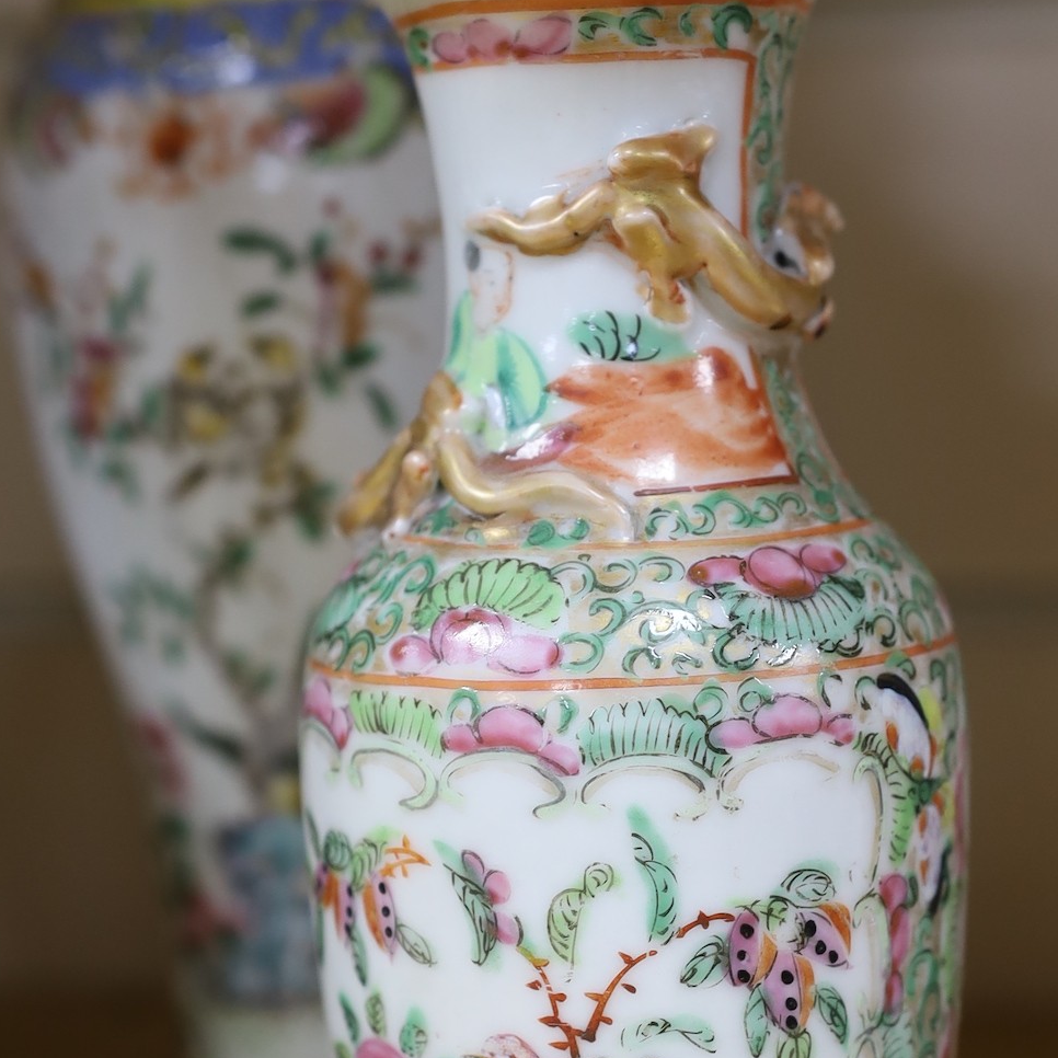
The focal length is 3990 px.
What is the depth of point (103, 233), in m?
0.584
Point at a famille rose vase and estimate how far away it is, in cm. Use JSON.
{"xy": [634, 769], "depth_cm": 48.6}
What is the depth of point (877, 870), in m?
0.498
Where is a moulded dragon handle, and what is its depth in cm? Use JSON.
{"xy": [687, 239], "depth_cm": 50.1}
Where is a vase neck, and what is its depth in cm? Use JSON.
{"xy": [589, 233], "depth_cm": 50.1}
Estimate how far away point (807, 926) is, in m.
0.494
